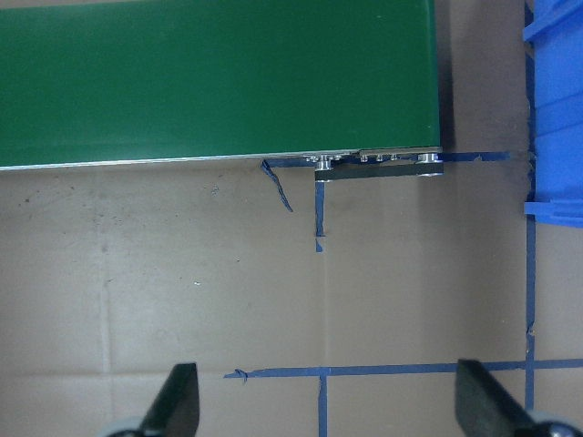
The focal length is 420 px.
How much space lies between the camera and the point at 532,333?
48.5cm

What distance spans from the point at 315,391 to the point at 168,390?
39.8 cm

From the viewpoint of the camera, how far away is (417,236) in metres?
0.480

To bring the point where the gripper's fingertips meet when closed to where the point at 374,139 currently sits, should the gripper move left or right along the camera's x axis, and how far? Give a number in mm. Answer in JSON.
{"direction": "right", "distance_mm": 66}

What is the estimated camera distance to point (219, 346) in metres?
0.486

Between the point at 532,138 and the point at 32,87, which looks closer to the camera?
the point at 32,87

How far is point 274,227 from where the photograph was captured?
18.86 inches

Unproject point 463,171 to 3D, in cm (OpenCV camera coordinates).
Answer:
(19.1, -5.3, 47.6)

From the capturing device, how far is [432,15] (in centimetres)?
40.1

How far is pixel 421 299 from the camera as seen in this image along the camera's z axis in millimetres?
483

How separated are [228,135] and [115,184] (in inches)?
6.33

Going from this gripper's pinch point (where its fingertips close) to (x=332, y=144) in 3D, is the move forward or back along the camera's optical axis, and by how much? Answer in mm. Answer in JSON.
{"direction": "forward", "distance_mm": 243}

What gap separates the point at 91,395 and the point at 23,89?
341 mm

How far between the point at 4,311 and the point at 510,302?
58.0 centimetres

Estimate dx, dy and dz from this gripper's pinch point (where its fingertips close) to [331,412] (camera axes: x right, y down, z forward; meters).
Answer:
(0.032, 0.167, 0.330)

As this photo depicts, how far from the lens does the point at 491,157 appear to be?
0.475 meters

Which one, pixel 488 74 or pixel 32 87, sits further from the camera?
pixel 488 74

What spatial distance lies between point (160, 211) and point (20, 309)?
0.649ft

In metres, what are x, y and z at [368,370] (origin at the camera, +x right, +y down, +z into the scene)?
(0.086, 0.175, 0.486)

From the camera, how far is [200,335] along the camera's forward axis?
485 mm

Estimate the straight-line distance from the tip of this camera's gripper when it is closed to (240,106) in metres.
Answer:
0.301

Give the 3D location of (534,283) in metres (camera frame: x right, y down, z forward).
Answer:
(0.275, 0.074, 0.483)

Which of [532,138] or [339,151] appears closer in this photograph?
[339,151]

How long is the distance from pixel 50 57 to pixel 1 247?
0.736 ft

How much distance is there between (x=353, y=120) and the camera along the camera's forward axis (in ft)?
1.323
